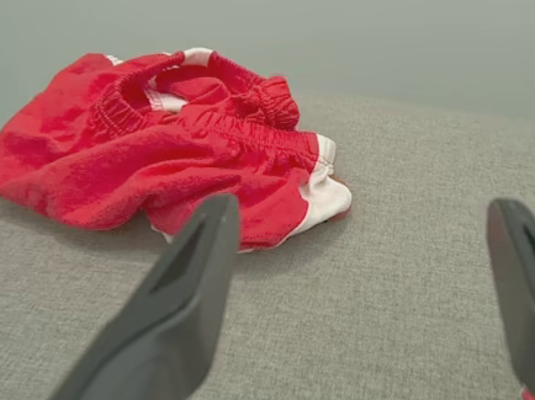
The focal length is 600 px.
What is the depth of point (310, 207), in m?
0.291
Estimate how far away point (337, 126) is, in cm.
41.7
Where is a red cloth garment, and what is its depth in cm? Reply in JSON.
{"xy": [154, 132], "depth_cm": 28.6}
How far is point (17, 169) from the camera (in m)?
0.315
